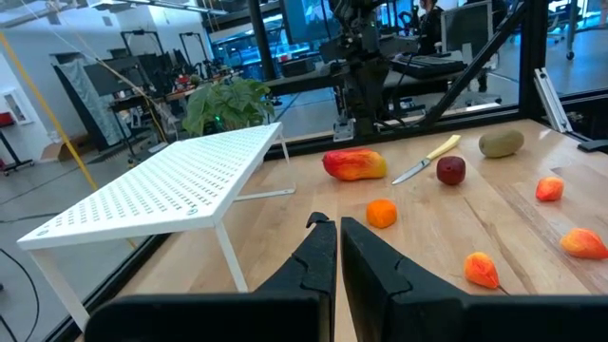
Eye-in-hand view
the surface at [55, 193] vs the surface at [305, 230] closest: The surface at [305, 230]
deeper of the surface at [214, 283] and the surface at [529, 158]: The surface at [529, 158]
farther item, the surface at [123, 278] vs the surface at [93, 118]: The surface at [93, 118]
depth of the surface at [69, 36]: 177.6 inches
